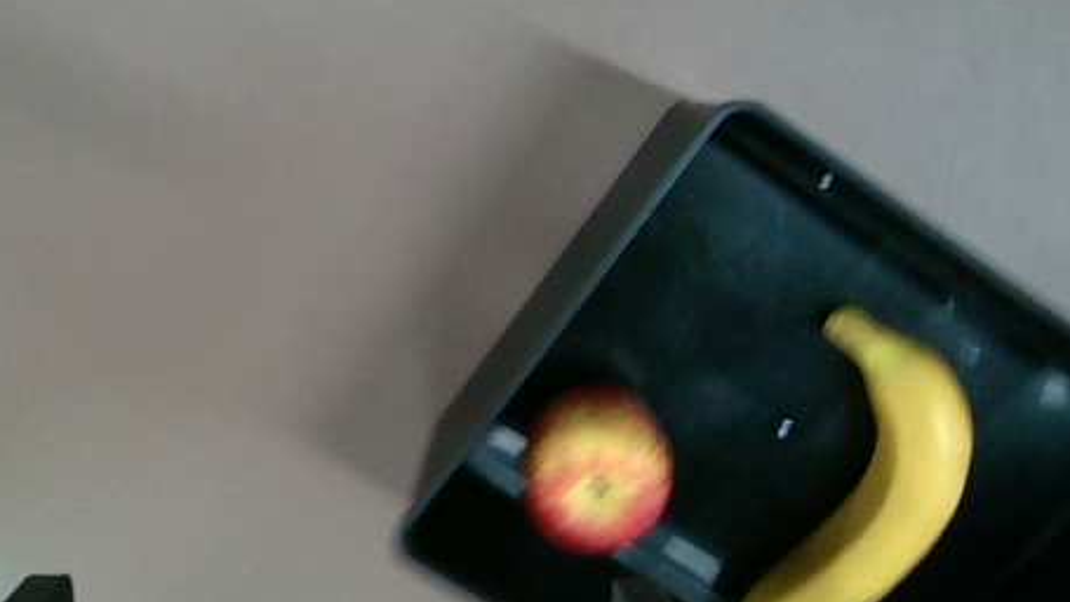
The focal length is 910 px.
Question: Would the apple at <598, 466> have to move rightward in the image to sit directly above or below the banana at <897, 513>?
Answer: Yes

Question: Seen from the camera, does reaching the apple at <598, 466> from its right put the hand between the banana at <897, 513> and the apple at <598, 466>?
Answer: Yes

